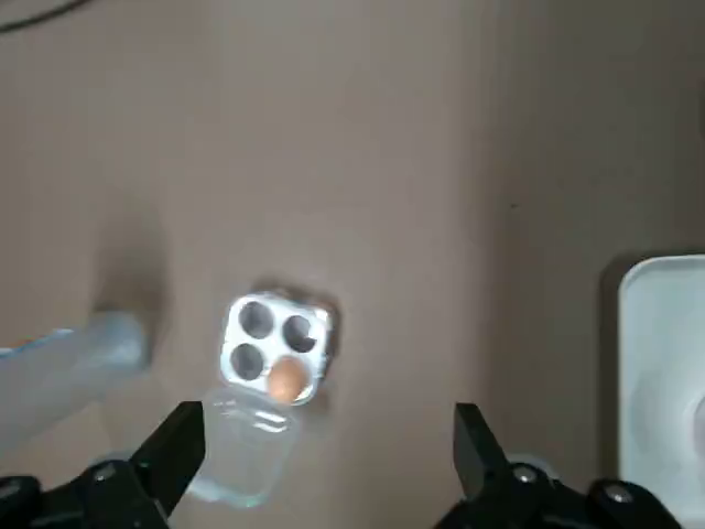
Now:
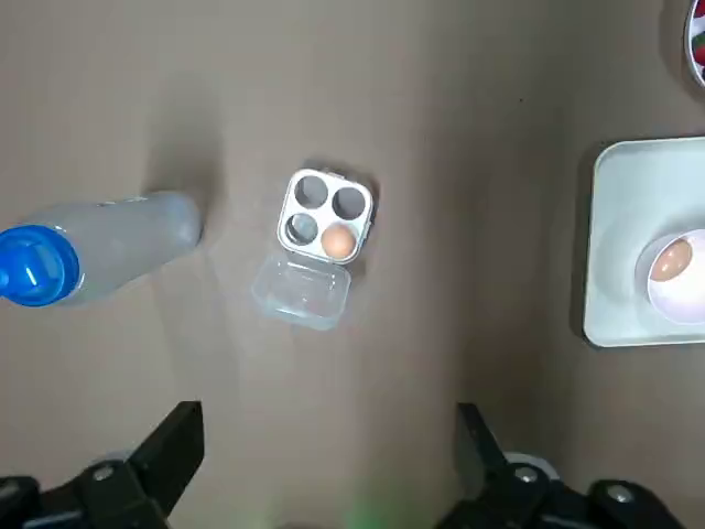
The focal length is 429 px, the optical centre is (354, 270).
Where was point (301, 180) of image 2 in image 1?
[245, 306]
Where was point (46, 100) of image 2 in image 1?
[1, 216]
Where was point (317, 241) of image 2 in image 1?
[264, 378]
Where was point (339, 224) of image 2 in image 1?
[290, 358]
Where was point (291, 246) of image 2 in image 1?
[235, 381]
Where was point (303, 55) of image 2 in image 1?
[251, 162]
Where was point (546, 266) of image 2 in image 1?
[561, 413]
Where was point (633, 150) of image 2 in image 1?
[676, 267]
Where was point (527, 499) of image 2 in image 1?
on the gripper
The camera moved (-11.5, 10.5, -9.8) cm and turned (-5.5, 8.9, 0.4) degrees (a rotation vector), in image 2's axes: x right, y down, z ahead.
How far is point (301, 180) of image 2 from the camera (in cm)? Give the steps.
Match in image 1: (245, 306)
Lens distortion: small
Without the rotation = (245, 306) rotated by (5.5, -8.9, -0.4) degrees = (171, 267)
Shift in x = 171 - 301 = -130 px
Pixels from centre = 171 - 354 = -183 px
Depth = (focal length * move right - pixels from centre * move ahead) / shift = (429 * (-11.5) - (-183) * (-9.8)) / (-130) = (-4933.5 - 1793.4) / (-130) = -6726.9 / (-130) = 51.7 cm
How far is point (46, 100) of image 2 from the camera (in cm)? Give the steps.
Match in image 1: (1, 216)
Lens distortion: small
Without the rotation = (1, 216) rotated by (5.5, -8.9, -0.4) degrees = (-138, 164)
Shift in x = -138 - 46 = -184 px
Pixels from centre = -138 - 354 = -492 px
Depth = (focal length * move right - pixels from centre * move ahead) / shift = (429 * (-11.5) - (-492) * (-9.8)) / (-184) = (-4933.5 - 4821.6) / (-184) = -9755.1 / (-184) = 53.0 cm
